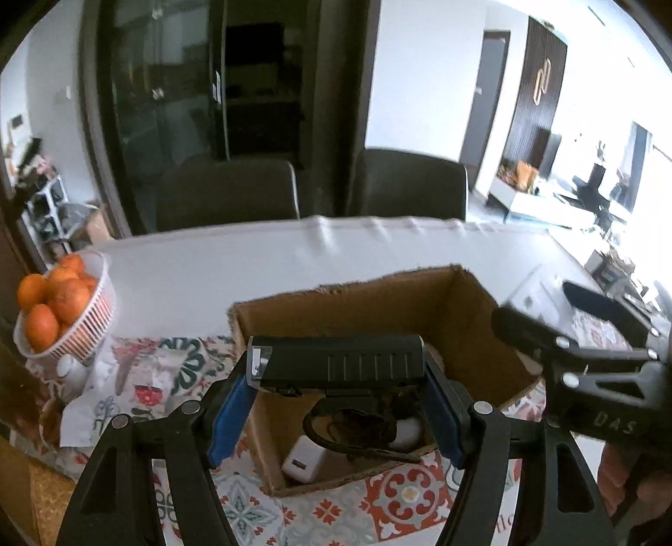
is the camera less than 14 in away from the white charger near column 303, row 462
Yes
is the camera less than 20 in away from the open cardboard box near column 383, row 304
Yes
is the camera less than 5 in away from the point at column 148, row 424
Yes
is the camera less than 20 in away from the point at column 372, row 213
No
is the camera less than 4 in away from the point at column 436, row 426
Yes
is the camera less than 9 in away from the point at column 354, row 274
No
